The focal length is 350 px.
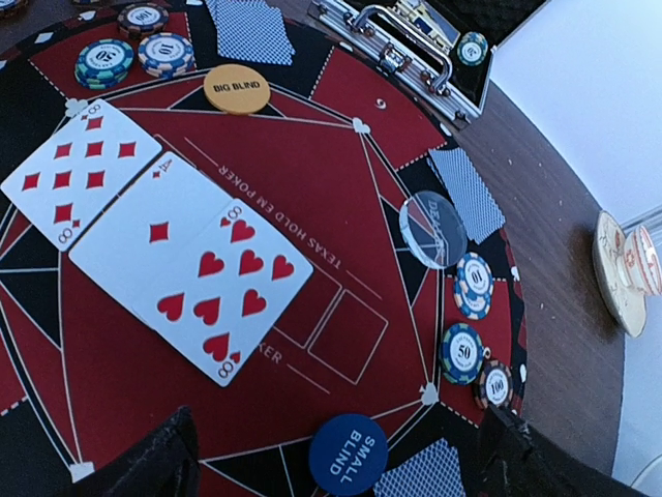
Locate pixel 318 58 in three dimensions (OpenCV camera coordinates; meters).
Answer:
(-0.016, -0.163, 0.278)

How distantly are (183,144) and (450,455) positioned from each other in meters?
0.260

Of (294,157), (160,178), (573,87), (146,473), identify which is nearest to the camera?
(146,473)

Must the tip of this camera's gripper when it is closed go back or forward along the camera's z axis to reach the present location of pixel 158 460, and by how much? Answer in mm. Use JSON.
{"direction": "back", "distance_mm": 25}

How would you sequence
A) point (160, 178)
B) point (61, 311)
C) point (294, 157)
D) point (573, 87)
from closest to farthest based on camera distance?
1. point (61, 311)
2. point (160, 178)
3. point (294, 157)
4. point (573, 87)

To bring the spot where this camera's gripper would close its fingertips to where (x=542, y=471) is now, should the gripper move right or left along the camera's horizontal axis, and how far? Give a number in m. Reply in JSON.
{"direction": "right", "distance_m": 0.044}

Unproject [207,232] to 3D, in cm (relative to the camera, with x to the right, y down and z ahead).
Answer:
(-6.9, -0.7, 18.1)

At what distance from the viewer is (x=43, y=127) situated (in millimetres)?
152

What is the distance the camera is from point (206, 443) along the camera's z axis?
142 millimetres

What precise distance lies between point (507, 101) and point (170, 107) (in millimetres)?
453

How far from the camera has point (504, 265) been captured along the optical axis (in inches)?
11.35

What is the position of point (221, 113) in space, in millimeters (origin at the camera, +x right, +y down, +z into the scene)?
(-76, -87, 213)

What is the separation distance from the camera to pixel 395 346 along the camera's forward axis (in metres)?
0.209

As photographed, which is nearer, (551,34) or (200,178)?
(200,178)

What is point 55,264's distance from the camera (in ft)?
0.448

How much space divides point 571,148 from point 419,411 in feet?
1.707

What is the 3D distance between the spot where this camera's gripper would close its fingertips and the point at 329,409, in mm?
91

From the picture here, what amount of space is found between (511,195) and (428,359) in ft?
0.727

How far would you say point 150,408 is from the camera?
5.37 inches

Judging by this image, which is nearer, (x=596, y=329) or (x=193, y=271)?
(x=193, y=271)

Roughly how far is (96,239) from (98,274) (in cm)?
1.9

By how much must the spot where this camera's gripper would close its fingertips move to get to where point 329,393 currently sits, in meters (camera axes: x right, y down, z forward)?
(-0.005, 0.026, 0.087)

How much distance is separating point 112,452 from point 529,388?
0.996ft

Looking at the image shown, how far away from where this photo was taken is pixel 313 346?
0.610 feet

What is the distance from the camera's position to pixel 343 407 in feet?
0.590

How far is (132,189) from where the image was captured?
0.169 metres
